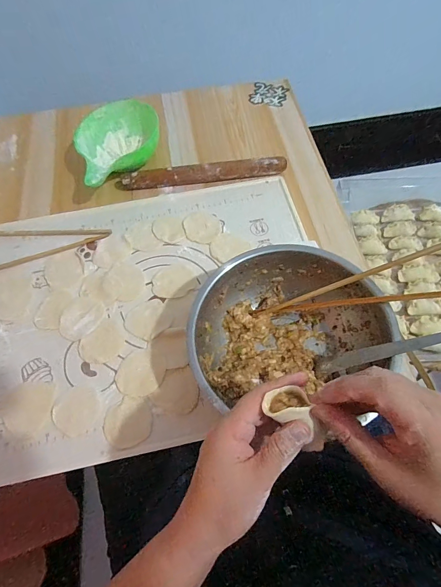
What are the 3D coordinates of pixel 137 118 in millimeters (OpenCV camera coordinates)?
(-148, -312, 606)

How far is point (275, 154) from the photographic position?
0.61 m

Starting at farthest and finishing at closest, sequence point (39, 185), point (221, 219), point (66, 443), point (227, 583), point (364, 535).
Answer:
point (39, 185), point (221, 219), point (66, 443), point (364, 535), point (227, 583)

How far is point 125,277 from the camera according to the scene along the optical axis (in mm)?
488

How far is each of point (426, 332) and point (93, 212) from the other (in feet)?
1.91

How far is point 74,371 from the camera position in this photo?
0.42 metres

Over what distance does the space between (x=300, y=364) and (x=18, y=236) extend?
0.48 metres

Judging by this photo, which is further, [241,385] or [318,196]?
[318,196]

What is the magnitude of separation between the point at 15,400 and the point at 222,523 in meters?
0.33

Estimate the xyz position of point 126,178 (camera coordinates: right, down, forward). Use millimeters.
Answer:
(-157, -190, 561)

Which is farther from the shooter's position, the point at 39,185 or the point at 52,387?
the point at 39,185

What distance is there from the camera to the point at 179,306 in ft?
1.50

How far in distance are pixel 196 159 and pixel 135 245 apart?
0.721 feet

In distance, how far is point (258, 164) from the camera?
562 millimetres

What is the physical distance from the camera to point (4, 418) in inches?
15.71

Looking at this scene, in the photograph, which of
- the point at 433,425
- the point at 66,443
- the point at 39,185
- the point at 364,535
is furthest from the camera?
the point at 39,185

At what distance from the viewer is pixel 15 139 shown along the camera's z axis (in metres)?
0.67

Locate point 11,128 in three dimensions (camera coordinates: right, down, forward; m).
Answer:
(-0.417, -0.328, 0.686)

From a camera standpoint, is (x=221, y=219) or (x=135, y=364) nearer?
(x=135, y=364)

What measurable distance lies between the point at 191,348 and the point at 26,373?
23.8cm

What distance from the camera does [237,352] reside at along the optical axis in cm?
42.3

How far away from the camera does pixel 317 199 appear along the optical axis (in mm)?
549

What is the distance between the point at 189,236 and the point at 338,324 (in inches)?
10.39
